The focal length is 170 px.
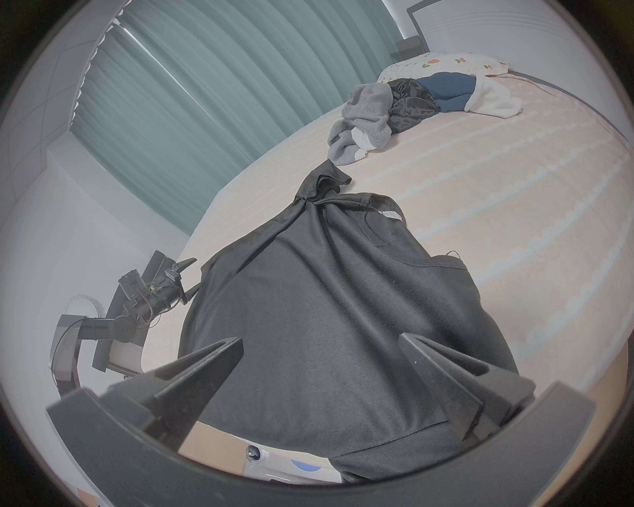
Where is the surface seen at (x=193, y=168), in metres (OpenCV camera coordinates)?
(-1.311, -0.901, 1.461)

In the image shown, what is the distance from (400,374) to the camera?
120mm

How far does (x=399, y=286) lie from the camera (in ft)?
0.54

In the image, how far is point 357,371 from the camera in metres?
0.14

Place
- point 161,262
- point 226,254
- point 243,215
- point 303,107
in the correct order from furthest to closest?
point 161,262 > point 303,107 > point 243,215 > point 226,254

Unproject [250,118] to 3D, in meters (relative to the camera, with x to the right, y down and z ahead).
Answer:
(-0.566, -1.157, 1.175)

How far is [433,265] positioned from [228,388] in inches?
12.93

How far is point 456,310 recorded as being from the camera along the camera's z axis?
0.396ft

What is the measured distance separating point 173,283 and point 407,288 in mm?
536

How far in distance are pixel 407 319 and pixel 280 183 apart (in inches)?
20.89

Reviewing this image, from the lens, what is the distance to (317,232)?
0.28m

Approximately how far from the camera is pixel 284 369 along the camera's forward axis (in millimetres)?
179

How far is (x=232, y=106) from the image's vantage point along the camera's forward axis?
107.1cm

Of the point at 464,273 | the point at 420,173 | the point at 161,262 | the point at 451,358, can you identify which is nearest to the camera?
the point at 451,358

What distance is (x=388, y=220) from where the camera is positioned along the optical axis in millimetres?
217

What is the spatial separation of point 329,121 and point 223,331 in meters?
0.98

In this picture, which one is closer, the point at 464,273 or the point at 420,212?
the point at 464,273

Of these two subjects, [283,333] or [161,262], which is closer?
[283,333]

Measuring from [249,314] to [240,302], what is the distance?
4.2cm

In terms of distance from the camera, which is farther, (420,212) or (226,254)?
(226,254)

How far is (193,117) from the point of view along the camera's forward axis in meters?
1.06

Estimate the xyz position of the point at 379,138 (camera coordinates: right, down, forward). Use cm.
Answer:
(12.8, -23.2, 29.4)

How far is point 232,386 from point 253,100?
5.694ft
